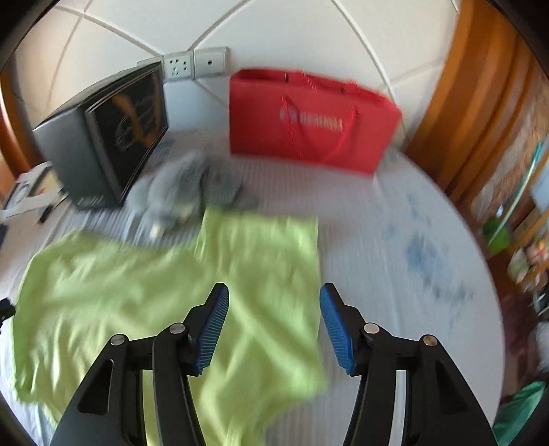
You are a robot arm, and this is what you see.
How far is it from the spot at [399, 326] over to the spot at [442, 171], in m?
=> ~0.639 metres
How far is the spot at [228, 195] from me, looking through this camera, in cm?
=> ~27.2 centimetres
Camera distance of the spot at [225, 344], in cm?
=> ~19.0 centimetres
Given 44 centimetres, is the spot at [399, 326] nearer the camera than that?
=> yes
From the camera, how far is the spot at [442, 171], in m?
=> ~0.543 metres
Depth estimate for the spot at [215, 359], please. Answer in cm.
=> ~18.0 centimetres
